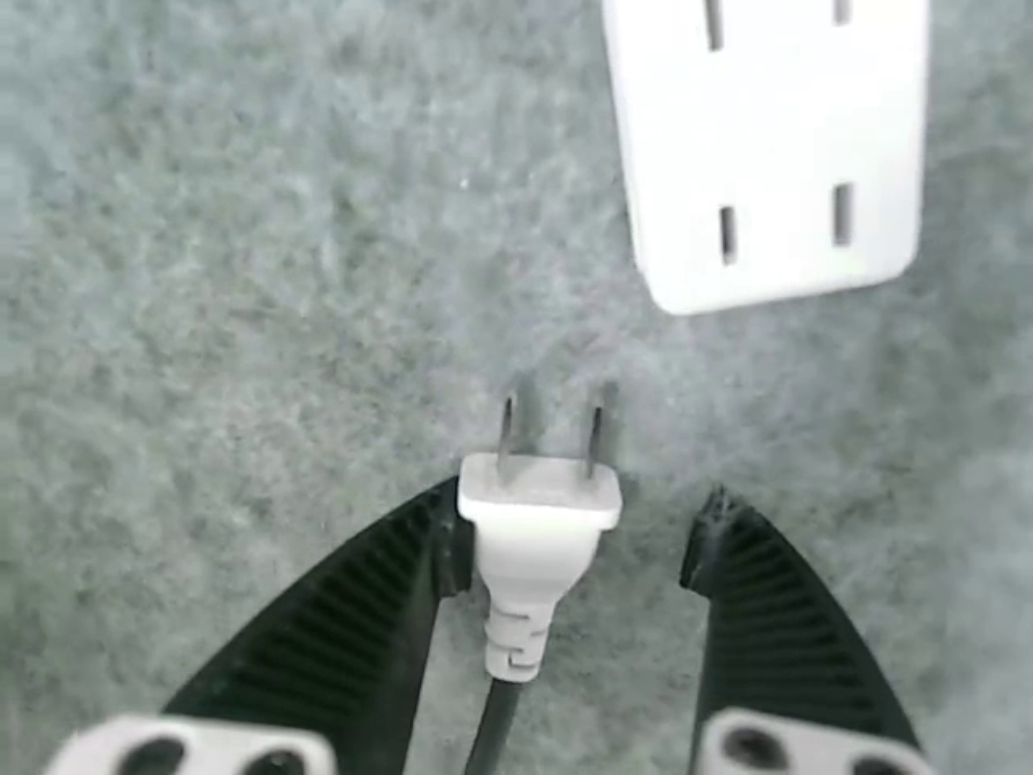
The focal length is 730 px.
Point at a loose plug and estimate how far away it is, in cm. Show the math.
Pixel: (539, 499)
Edges: (475, 545), (618, 520)
Apparent size = sqrt((618 - 475)^2 + (545 - 520)^2) = 145 px
True size: about 2.2 cm
Distance = focal length * true size / apparent size = 730 * 2.2 / 145 = 11.1 cm
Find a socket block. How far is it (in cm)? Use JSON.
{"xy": [773, 144], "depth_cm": 7.6}
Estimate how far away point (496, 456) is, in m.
0.12
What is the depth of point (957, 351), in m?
0.11
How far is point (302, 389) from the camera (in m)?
0.11
